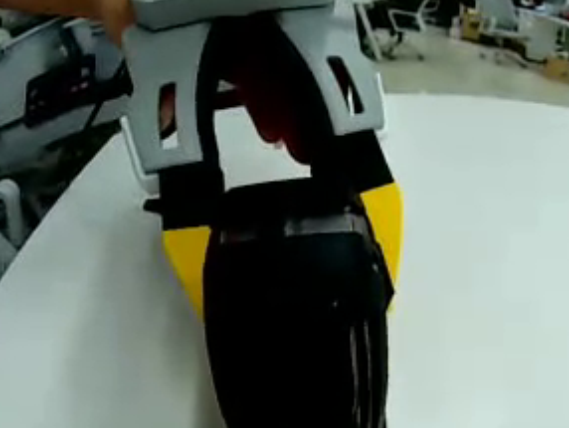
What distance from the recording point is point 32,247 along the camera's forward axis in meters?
0.305

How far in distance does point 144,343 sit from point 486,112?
0.434 m

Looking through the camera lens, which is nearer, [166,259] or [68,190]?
[166,259]

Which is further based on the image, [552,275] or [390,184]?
[552,275]

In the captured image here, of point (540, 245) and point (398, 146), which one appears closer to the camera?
point (540, 245)

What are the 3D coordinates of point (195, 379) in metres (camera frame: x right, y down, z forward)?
(-0.040, 0.071, 0.173)

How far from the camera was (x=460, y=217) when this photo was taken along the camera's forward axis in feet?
0.842

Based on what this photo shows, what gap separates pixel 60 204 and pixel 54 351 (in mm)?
205

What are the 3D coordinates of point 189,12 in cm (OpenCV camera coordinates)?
(-3.7, -8.0, 14.9)

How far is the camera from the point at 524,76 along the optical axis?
131.88 inches

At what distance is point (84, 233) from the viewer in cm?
30.7

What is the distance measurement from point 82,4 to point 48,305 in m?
0.188

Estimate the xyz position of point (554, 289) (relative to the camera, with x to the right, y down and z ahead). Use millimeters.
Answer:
(145, 33, 192)

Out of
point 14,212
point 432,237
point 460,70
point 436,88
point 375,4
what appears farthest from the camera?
point 375,4

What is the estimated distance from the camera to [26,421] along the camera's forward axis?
0.161 metres

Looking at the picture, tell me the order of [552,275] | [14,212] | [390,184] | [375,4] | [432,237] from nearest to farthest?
[390,184] < [552,275] < [432,237] < [14,212] < [375,4]

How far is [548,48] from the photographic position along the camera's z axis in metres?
3.679

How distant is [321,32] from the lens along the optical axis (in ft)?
0.532

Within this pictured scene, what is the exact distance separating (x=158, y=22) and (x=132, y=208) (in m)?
0.204

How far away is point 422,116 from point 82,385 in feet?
1.319

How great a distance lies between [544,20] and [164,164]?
16.193 feet

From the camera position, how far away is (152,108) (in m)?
0.152

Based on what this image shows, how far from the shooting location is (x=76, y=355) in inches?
7.71
